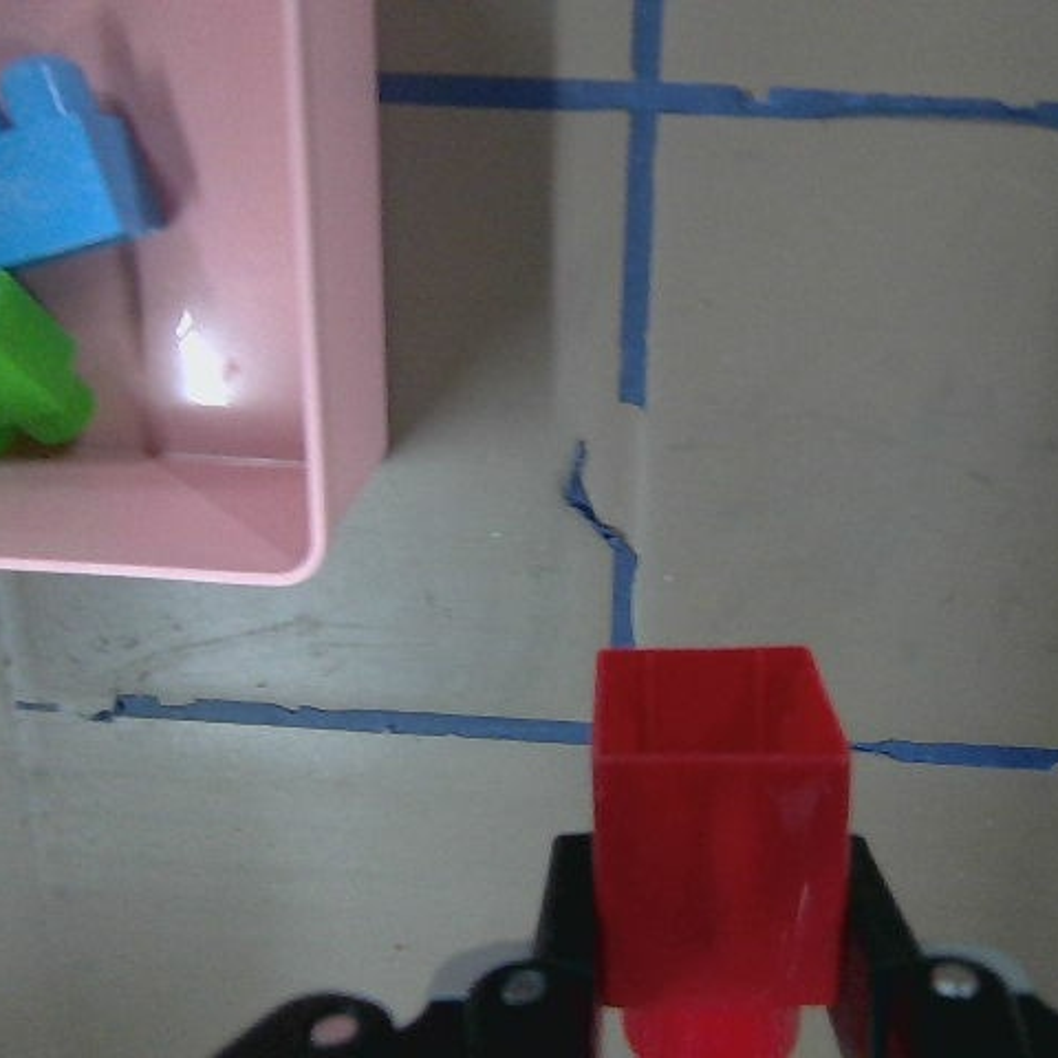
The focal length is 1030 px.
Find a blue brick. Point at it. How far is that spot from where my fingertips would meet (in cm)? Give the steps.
Where the fingertips would meet: pixel (708, 898), depth: about 16.0 cm
Blue brick: pixel (27, 188), depth: about 32.8 cm
Ahead = object depth - fingertip depth = 32.8 - 16.0 = 16.8 cm
Right of the fingertips: about -20.6 cm
Down from the fingertips: about -16.7 cm
Distance = sqrt(ahead^2 + right^2 + down^2) = sqrt(16.8^2 + (-20.6)^2 + (-16.7)^2) = 31.4 cm
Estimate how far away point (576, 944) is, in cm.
12.4
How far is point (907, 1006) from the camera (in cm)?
10.8
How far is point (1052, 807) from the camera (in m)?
0.407
